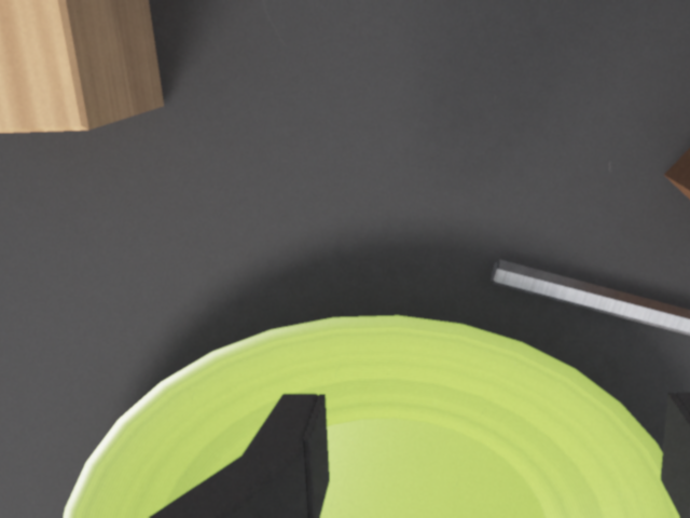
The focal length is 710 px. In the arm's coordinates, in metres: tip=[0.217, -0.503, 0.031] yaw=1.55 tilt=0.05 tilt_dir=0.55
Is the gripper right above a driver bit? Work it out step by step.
Driver bit: pixel (602, 299)
Going straight down, the gripper lands at: (476, 330)
Gap right in the picture: about 0.035 m
Gap up in the picture: about 0.002 m
Picture right, in the arm's axes = (cos(yaw), sin(yaw)) = (cos(1.55), sin(1.55)) = (0.021, 1.000)
Picture up, in the arm's axes = (-sin(yaw), cos(yaw)) = (-1.000, 0.021)
Move = gap right * picture right + gap up * picture up = 0.035 * (0.021, 1.000) + 0.002 * (-1.000, 0.021) = (-0.001, 0.035) m
Goal = tip + move = (0.217, -0.503) + (-0.001, 0.035) = (0.216, -0.468) m
Length of the move = sqrt((-0.001)^2 + 0.035^2) = 0.035 m
Lined up (within 0.02 m)? 0.035 >= 0.02, so no
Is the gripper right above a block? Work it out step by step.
Block: pixel (68, 64)
Going straight down, the gripper lands at: (476, 330)
Gap right in the picture: about -0.079 m
Gap up in the picture: about 0.065 m
Picture right, in the arm's axes = (cos(yaw), sin(yaw)) = (cos(1.55), sin(1.55)) = (0.021, 1.000)
Picture up, in the arm's axes = (-sin(yaw), cos(yaw)) = (-1.000, 0.021)
Move = gap right * picture right + gap up * picture up = -0.079 * (0.021, 1.000) + 0.065 * (-1.000, 0.021) = (-0.067, -0.078) m
Goal = tip + move = (0.217, -0.503) + (-0.067, -0.078) = (0.150, -0.581) m
Length of the move = sqrt((-0.067)^2 + (-0.078)^2) = 0.103 m
Lined up (within 0.02 m)? 0.103 >= 0.02, so no
